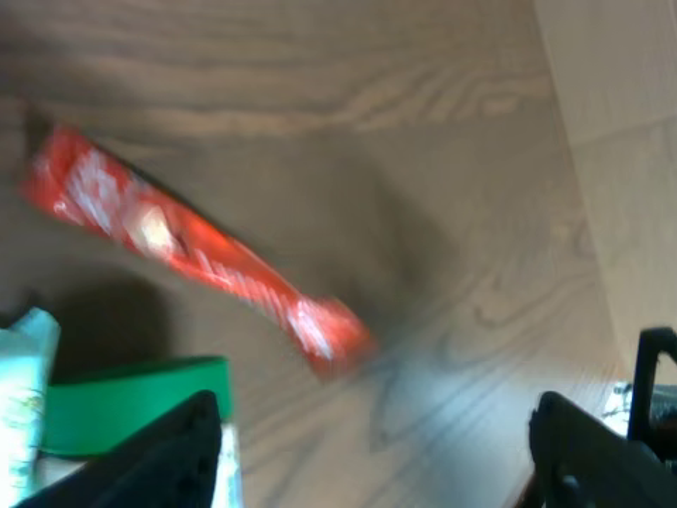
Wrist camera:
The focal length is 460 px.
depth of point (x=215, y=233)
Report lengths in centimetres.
About 25.2 centimetres.
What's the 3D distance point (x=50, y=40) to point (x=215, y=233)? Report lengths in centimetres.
Best guess: 11.1 centimetres.
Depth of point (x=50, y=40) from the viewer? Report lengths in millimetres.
Point (x=50, y=40) sits about 211 millimetres away.
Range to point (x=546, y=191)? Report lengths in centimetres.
I'd say 60.6 centimetres.
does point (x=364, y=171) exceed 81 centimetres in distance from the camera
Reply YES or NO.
NO
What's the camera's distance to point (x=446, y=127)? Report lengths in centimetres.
I'd estimate 44.0 centimetres.
